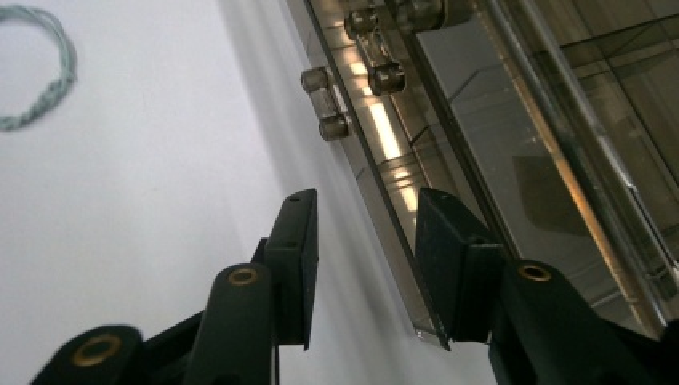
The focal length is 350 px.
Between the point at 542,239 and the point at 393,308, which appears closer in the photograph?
the point at 542,239

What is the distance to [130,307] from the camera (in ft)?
0.482

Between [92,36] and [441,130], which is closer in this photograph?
[441,130]

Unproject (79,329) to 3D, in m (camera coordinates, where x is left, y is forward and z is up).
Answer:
(0.107, 0.142, -0.057)

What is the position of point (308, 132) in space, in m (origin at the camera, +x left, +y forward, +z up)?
(0.016, 0.178, 0.031)

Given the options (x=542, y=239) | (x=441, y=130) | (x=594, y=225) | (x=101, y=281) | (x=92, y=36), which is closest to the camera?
(x=594, y=225)

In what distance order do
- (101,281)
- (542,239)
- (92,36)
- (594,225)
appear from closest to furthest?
(594,225) < (542,239) < (101,281) < (92,36)

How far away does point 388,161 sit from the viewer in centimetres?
14.5

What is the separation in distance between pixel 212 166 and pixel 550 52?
0.464 feet

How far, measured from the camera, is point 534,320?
56 millimetres

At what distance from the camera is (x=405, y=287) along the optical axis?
0.158 metres

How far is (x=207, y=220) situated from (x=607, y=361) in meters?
0.149

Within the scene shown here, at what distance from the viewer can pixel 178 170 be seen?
0.163m

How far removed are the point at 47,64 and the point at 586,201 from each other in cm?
22.1

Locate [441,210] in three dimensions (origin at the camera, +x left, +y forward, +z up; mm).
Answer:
(-24, 83, -4)

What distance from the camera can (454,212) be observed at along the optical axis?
0.082 metres

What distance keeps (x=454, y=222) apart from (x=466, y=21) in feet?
0.181

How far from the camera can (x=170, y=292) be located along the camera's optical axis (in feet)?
0.495

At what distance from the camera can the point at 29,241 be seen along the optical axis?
0.147m

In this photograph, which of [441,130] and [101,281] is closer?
[441,130]

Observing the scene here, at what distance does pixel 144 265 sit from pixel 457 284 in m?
0.136

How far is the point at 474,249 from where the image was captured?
69 mm

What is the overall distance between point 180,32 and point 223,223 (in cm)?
10.4
